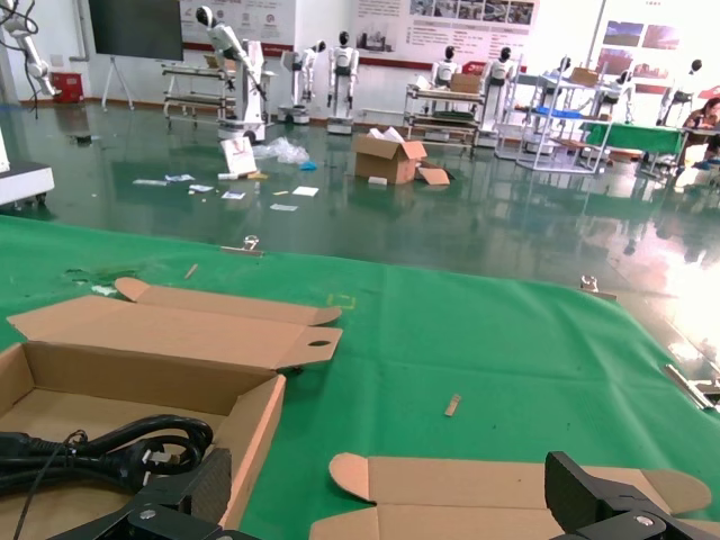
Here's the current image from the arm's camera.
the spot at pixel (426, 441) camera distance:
1.3 feet
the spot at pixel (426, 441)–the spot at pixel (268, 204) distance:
10.5 feet
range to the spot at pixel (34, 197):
9.3 feet
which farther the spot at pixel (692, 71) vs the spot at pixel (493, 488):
The spot at pixel (692, 71)
